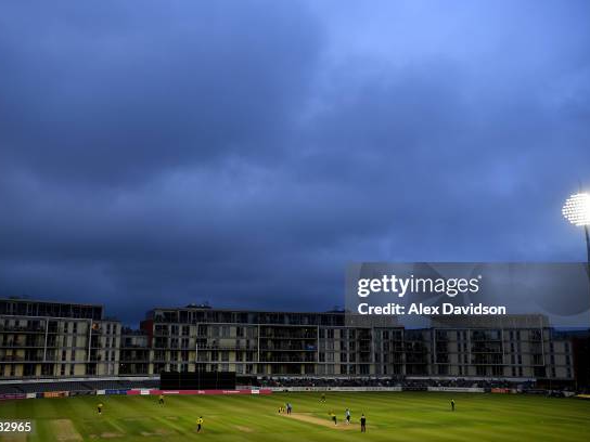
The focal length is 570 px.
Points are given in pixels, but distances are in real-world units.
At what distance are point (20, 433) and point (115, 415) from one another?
1887 cm

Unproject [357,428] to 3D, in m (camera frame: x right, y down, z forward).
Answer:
(7.19, 23.99, 65.69)

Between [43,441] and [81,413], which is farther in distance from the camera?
[81,413]

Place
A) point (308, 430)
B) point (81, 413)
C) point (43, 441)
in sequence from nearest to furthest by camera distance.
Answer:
point (43, 441), point (308, 430), point (81, 413)

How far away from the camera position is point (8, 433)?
57.3 meters

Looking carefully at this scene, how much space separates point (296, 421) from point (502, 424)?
1016 inches

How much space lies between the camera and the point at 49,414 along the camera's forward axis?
75686mm

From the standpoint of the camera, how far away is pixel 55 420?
68813 mm

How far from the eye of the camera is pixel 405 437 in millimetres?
59832

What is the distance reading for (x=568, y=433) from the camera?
62.7m

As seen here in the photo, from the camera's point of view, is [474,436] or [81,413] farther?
[81,413]

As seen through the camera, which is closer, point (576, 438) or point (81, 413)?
point (576, 438)

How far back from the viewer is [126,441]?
54816 millimetres

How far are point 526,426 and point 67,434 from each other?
52.8 metres

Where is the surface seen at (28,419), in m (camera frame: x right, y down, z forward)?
(-33.10, 24.74, 70.00)

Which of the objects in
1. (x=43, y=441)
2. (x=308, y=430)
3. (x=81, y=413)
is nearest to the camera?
(x=43, y=441)

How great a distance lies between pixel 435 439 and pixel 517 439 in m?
8.47

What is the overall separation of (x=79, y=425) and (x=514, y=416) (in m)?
57.6

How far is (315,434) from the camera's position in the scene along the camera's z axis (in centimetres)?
6017

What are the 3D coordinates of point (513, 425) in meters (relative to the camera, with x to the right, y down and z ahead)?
(26.93, 25.21, 70.48)

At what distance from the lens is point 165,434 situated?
2337 inches

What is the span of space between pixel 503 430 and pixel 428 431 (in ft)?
29.6

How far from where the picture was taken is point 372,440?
57.4m
